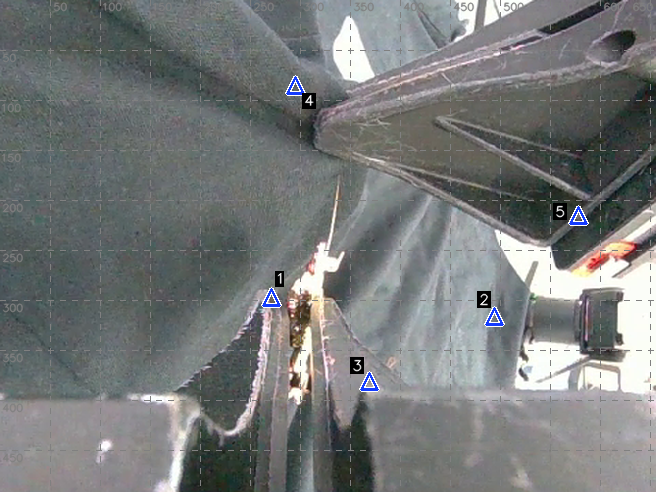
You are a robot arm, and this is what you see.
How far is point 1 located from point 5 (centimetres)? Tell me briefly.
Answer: My estimate is 8.8 cm.
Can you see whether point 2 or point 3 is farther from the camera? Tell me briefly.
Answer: Point 2 is deeper.
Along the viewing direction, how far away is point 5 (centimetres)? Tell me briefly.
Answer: About 15.0 cm from the camera.
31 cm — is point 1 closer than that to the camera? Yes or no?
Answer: yes
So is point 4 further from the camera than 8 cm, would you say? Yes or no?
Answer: yes
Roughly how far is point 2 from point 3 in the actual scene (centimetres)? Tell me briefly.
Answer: roughly 52.8 cm
